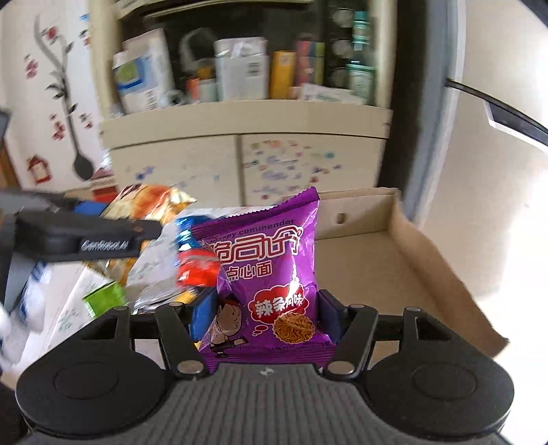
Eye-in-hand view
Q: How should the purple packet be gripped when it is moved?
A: Grip it gently and avoid squeezing it, so that the packet does not burst and its contents are not crushed.
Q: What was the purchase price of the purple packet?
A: The photo cannot show its price.
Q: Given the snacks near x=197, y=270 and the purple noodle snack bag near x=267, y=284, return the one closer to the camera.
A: purple noodle snack bag
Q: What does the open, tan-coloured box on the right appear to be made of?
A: It appears to be cardboard.
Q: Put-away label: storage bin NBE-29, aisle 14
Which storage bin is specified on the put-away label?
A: Storage bin NBE-29
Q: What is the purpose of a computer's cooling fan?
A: It moves air through the computer to carry heat away from its components.
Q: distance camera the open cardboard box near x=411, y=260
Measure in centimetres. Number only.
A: 34.7
